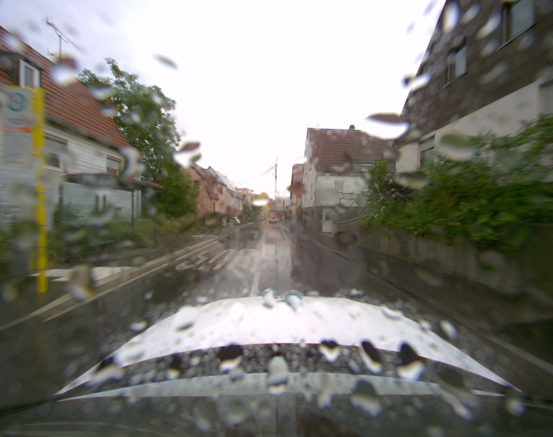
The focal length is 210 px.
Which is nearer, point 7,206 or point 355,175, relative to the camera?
point 7,206

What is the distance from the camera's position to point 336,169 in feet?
58.5

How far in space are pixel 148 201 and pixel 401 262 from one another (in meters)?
16.3

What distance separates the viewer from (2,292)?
14.9 ft

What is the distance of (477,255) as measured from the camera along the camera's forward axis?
13.5 ft

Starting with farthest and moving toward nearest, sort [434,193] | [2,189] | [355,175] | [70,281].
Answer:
[355,175]
[2,189]
[434,193]
[70,281]

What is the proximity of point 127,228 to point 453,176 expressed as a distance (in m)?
11.4

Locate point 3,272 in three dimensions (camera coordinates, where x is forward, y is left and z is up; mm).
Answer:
(4648, 6216, -1216)

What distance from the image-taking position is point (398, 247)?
666 centimetres

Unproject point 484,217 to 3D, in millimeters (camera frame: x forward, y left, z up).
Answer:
(4188, -4141, -14)

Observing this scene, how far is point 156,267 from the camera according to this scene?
6.28m

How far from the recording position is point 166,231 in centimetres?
1222

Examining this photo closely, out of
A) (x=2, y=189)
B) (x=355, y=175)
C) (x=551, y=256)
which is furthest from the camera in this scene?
(x=355, y=175)

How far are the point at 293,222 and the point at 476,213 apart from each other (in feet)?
104

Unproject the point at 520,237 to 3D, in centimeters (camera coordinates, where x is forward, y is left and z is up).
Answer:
(345, -400, -33)

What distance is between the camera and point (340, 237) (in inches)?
502

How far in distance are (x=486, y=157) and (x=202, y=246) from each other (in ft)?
37.7

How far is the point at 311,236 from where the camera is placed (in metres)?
14.6

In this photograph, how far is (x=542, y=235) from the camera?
315 centimetres

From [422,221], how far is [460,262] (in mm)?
1405

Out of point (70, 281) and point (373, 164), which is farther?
point (373, 164)

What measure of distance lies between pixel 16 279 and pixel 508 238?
1006 cm

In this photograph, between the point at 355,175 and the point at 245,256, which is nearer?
the point at 245,256
